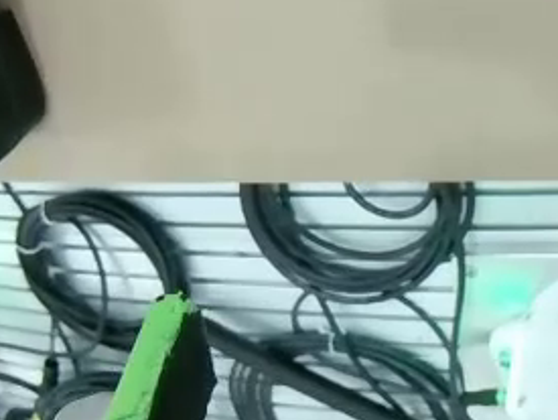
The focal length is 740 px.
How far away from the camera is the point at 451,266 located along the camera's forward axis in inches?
21.73

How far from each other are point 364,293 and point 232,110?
252 mm

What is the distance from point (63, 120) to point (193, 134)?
0.09 m

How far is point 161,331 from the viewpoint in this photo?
0.13 meters

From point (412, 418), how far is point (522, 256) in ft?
0.66

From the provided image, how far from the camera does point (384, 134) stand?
1.155ft

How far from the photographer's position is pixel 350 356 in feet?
2.04

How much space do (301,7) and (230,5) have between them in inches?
1.45

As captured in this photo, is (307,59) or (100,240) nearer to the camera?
(307,59)

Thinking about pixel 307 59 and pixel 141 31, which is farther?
pixel 141 31

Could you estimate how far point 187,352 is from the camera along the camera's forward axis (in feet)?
0.43

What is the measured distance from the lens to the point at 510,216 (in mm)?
513

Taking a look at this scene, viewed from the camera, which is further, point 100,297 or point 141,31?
point 100,297

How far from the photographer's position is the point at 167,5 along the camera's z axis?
1.175ft

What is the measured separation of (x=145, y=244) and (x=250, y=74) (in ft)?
1.05

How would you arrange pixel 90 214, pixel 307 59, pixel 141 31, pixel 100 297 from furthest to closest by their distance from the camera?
pixel 100 297, pixel 90 214, pixel 141 31, pixel 307 59

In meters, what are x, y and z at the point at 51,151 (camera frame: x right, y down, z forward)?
(-0.141, -0.034, 0.441)

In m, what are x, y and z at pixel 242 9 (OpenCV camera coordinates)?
(-0.019, -0.095, 0.344)

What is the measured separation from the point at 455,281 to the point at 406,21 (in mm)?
290

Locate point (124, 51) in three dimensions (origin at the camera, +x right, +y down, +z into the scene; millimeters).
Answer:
(-84, -82, 382)

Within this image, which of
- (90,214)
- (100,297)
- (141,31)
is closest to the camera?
(141,31)

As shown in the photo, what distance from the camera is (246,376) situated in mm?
702

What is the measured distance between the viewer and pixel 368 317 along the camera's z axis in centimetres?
61.1
